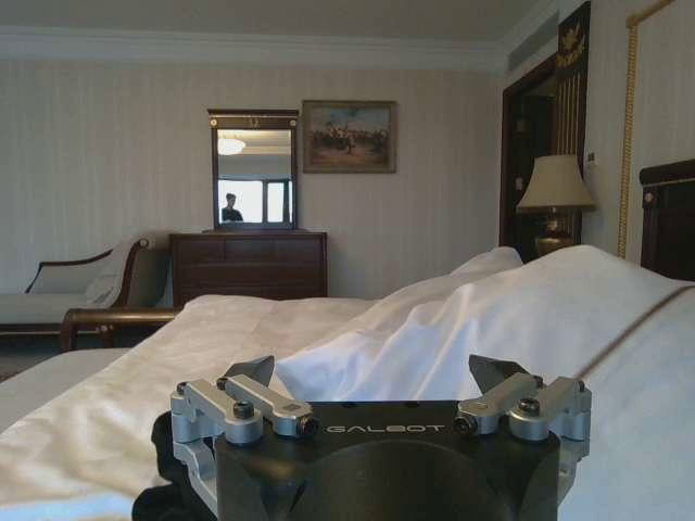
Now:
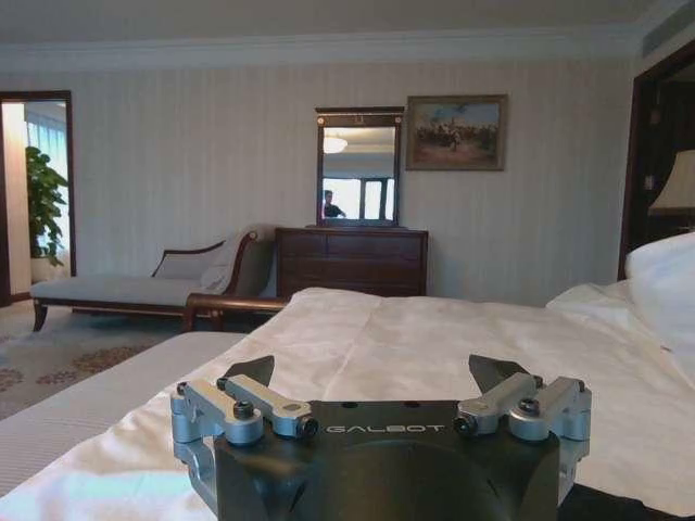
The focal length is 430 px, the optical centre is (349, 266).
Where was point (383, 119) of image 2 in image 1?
[278, 122]
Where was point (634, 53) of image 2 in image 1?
[502, 69]
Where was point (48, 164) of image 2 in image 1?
out of view
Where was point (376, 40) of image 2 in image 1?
[268, 43]
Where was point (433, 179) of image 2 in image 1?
[330, 182]
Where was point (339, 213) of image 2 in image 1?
[238, 216]
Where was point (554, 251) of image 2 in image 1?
[443, 247]
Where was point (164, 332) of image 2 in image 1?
[40, 354]
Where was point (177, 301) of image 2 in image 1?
[56, 318]
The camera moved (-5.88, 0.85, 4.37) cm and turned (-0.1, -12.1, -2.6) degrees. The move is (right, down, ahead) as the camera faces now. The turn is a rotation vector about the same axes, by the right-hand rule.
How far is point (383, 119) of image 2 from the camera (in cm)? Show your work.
Match in image 1: (278, 122)
Lens distortion: small
With the camera's turn undone = (278, 122) rotated by (0.1, 12.1, 2.6) degrees = (376, 122)
Parallax in x = 376 - 383 = -7 px, too small to triangulate
Estimated depth: about 352.6 cm
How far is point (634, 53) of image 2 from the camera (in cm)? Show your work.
Match in image 1: (502, 69)
Lens distortion: small
With the camera's turn undone = (502, 69) rotated by (0.1, 12.1, 2.6) degrees = (625, 57)
Parallax in x = 625 - 634 = -9 px, too small to triangulate
Estimated depth: about 328.4 cm
